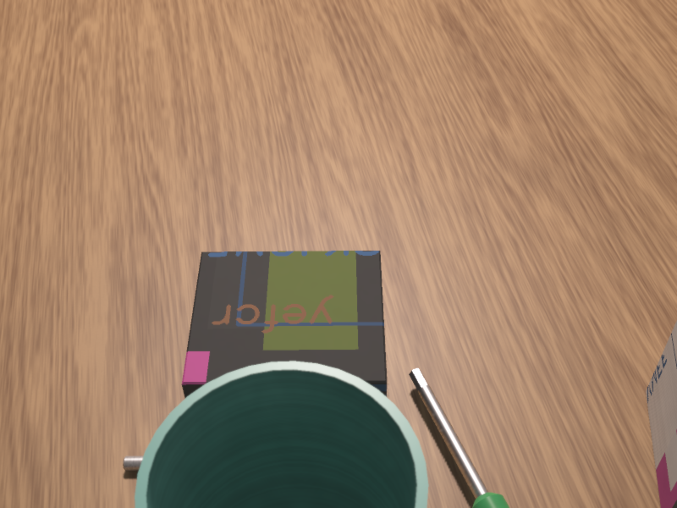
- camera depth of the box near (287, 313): 371 mm
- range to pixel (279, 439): 279 mm
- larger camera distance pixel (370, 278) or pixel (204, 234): pixel (204, 234)
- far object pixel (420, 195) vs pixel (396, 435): pixel (420, 195)
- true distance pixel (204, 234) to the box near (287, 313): 94 mm
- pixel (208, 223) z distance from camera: 450 mm
